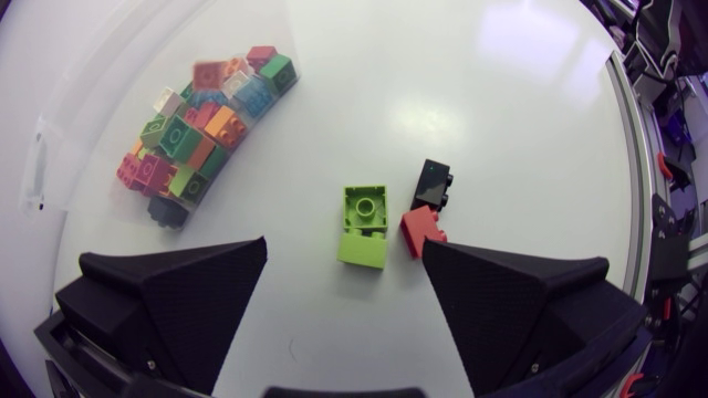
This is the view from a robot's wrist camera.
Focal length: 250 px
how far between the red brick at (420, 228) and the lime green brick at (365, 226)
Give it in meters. 0.038 m.
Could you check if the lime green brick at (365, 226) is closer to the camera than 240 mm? Yes.
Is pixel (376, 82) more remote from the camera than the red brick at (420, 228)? Yes.
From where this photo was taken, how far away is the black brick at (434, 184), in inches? 6.6 in.
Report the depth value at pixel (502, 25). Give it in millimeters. 261 mm.
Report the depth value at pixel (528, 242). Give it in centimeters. 16.6 cm.
